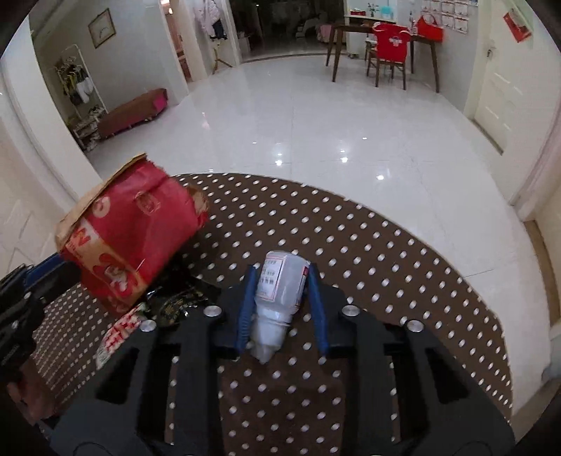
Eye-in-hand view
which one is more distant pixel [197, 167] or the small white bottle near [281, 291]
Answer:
Pixel [197, 167].
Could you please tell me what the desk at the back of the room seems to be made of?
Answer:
It seems to be made of wood.
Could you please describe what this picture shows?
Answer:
A black gripper is positioned around a small white object on a dark, rounded surface, with a crinkled red item to the left and a room with a pale, shiny floor and a red chair in the background.
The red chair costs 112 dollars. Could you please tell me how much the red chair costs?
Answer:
The red chair costs 112 dollars.
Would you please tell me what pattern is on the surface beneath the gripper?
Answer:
It has a pattern of small white dots on a dark brown background.
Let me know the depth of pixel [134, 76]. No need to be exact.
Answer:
1.93m.
